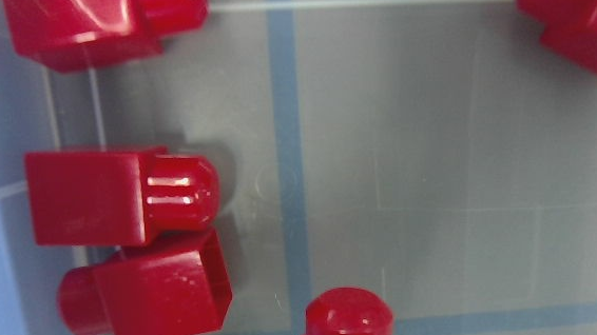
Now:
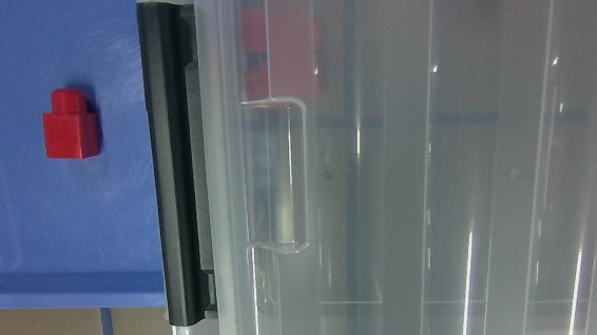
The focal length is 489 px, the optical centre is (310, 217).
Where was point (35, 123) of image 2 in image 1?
out of view
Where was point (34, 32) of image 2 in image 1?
out of view
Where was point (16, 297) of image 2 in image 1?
out of view
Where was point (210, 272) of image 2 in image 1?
out of view
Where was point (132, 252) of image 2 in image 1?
out of view
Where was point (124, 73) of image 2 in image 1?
out of view
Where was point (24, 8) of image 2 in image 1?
out of view
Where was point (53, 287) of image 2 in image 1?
out of view
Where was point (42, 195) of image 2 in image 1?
out of view
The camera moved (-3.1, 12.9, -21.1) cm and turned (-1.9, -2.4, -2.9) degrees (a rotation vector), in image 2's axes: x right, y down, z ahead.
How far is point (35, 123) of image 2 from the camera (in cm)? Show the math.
Same point in image 1: out of view, so can't triangulate
Depth ≈ 42.6 cm
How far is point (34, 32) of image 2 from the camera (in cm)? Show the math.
Same point in image 1: out of view, so can't triangulate
Depth ≈ 40.6 cm
